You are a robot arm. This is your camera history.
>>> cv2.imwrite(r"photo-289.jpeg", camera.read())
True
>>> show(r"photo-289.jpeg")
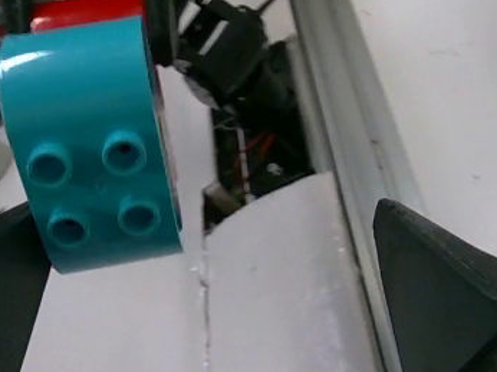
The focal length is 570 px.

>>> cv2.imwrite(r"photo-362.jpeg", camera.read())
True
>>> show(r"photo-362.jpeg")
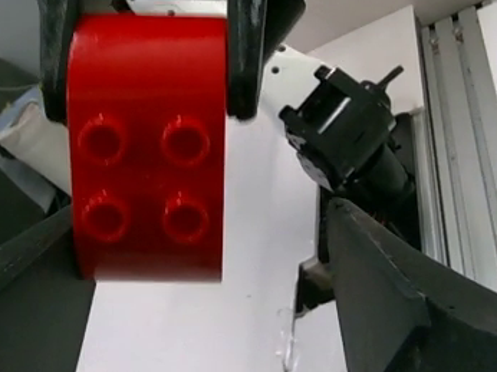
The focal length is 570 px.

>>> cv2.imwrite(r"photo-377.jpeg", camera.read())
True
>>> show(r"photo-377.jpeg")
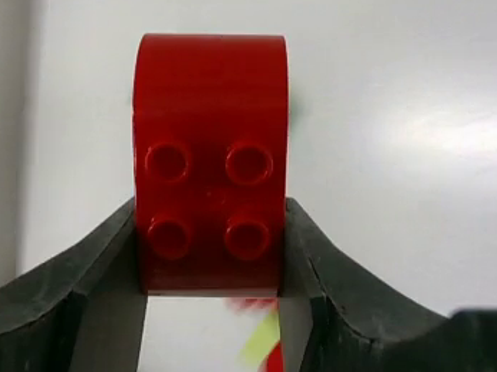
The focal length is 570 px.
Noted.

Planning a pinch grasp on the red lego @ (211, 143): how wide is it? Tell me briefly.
That'd be about 3.1 centimetres.
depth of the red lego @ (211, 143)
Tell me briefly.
Somewhere near 11.4 centimetres.
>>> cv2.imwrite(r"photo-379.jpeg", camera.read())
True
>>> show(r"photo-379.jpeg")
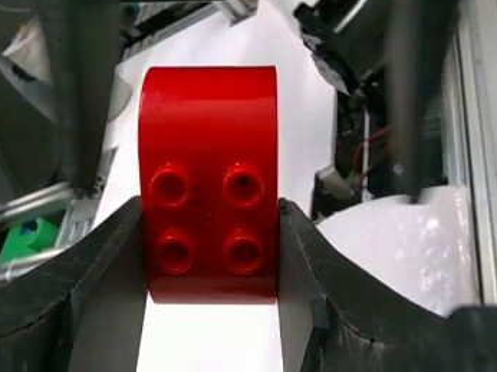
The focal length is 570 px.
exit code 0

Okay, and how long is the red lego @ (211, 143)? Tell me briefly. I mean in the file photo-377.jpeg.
Looks like 5.7 centimetres.
